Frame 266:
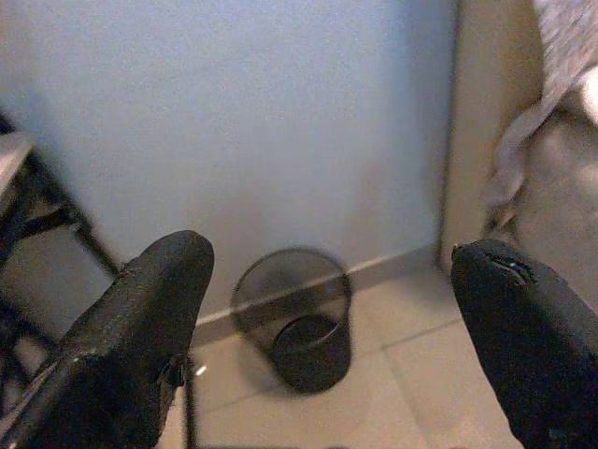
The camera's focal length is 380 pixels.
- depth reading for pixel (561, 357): 6.3 centimeters
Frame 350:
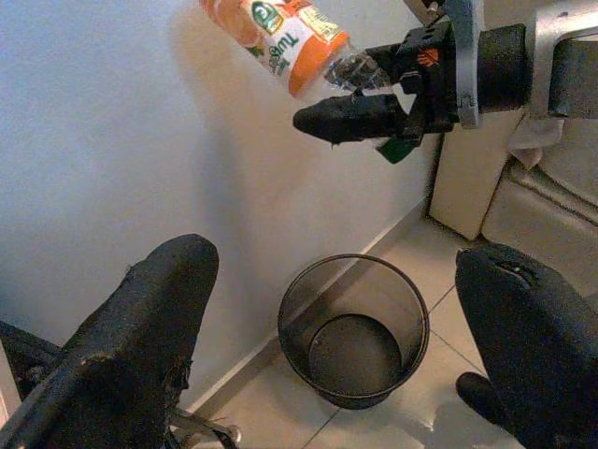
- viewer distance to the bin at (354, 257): 78.1 centimeters
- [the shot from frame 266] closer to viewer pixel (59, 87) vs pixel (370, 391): pixel (59, 87)
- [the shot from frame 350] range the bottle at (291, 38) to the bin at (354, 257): 57.7 centimeters
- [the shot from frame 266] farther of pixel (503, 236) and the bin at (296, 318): the bin at (296, 318)
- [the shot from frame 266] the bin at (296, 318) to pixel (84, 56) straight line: 71.0 centimeters
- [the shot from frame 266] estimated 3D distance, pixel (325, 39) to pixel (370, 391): 72.1 centimeters
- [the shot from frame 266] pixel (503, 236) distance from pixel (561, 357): 88.1 centimeters
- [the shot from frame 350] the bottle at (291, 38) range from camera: 24.7 centimeters
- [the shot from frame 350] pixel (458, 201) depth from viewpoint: 92.6 centimeters
